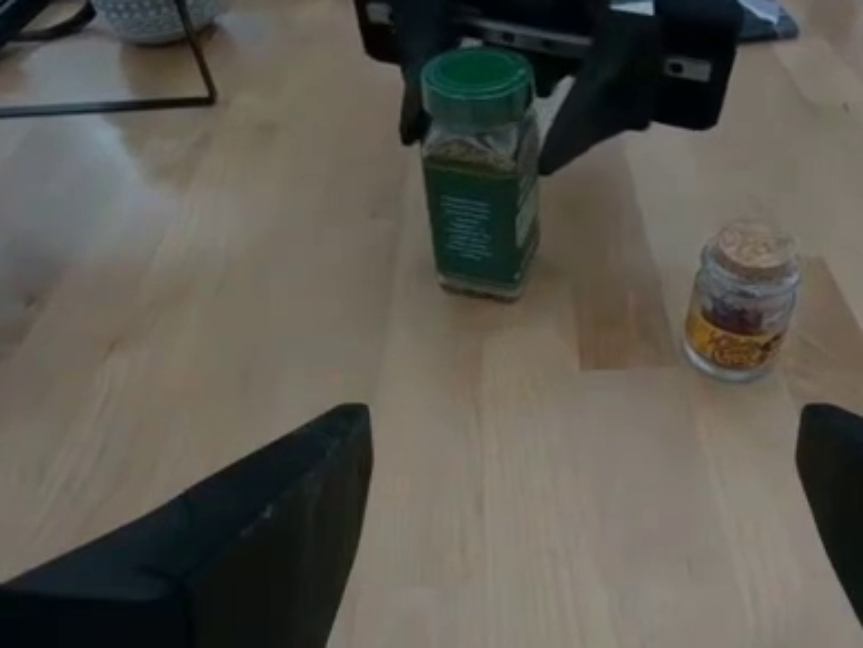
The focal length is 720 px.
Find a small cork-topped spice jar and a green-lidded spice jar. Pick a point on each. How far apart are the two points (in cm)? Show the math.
Small cork-topped spice jar: pixel (746, 281), depth ≈ 26.9 cm
Green-lidded spice jar: pixel (481, 142), depth ≈ 27.9 cm
Difference in the image plane ≈ 11.4 cm
Depth difference = 27.9 − 26.9 = 1.0 cm
Distance = √(difference in the image plane² + depth difference²) = √(11.4² + 1.0²) = 11.4 cm
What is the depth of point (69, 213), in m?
0.398
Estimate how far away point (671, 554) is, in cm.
24.4
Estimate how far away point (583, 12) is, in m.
0.313
